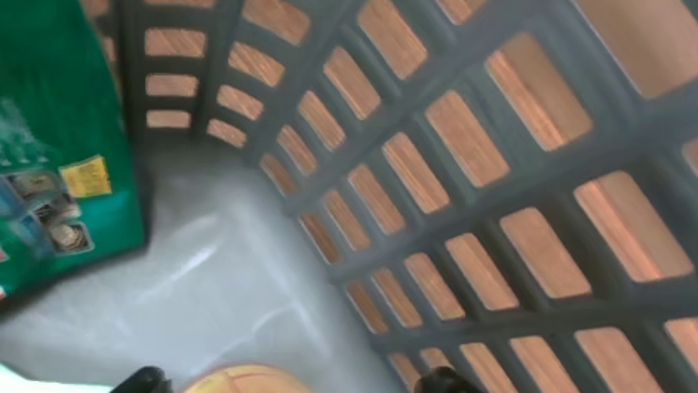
How much distance separates the camera from the point at x=245, y=349? -> It's 19.9 cm away.
Which of the point at x=107, y=125 and the point at x=159, y=109 is the camera farther from? -> The point at x=159, y=109, by depth.
Which has the lower depth value, the point at x=455, y=184 or the point at x=356, y=149? -> Pretty sure it's the point at x=455, y=184.
Estimate the distance that separates the point at x=159, y=109 and the point at x=107, y=125. -> ~5.4 cm
How far do you reckon the point at x=356, y=149 is from the point at x=37, y=162? -> Roughly 9.4 cm.
How far is the point at x=455, y=184 to the point at x=501, y=260? -> Approximately 2.5 cm.
What's the distance to the point at x=501, y=260 from the camera position? -> Maybe 13.7 cm.
So how far away from us is the point at x=37, y=162 in this picture? -> Around 12.2 cm.
